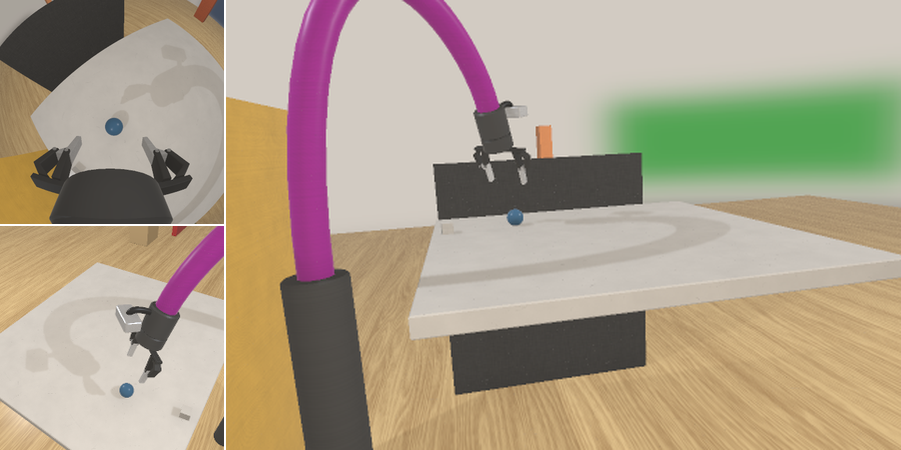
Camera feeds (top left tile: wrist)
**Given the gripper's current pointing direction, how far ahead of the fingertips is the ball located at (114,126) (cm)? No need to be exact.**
I'd say 7cm.

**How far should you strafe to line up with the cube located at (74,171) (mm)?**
92mm to the left to line up with the cube located at (74,171).

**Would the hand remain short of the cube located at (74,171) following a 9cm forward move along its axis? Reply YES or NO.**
NO

